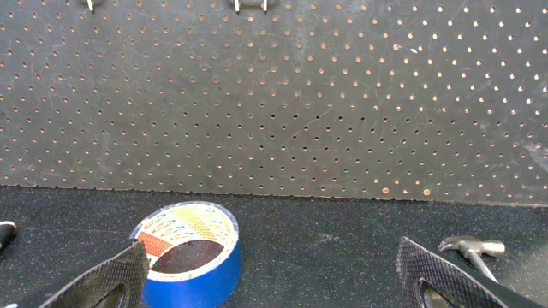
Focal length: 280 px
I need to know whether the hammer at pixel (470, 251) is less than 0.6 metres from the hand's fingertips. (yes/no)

yes

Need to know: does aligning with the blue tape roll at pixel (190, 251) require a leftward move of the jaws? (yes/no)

yes

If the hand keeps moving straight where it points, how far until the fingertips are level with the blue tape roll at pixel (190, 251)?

129 millimetres forward.

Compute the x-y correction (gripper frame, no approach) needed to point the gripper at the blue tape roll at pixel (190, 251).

86 millimetres left and 145 millimetres down.

